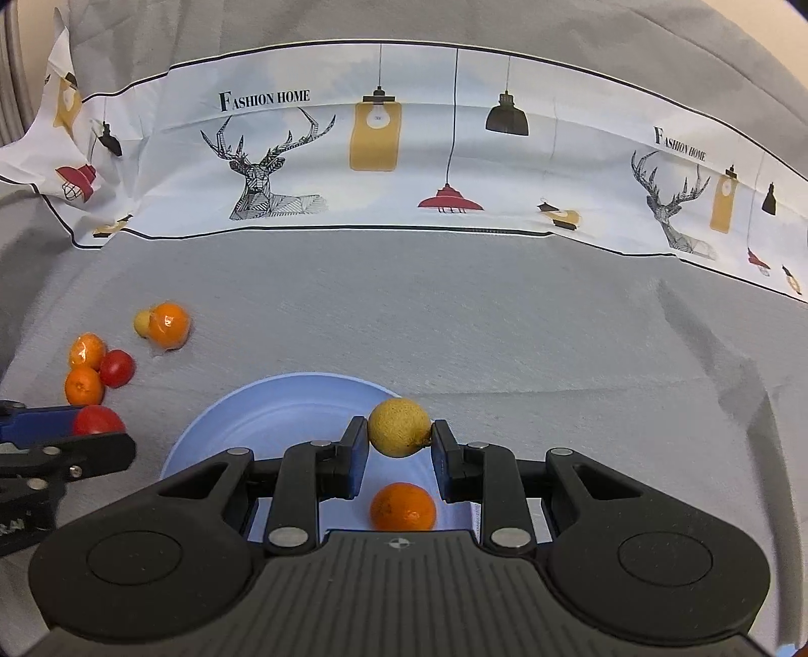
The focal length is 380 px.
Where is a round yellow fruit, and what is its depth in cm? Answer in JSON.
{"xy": [399, 427], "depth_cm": 13.6}
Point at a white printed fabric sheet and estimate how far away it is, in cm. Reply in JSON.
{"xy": [404, 151], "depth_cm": 44.0}
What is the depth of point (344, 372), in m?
0.289
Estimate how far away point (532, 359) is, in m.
0.306
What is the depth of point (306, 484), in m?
0.077
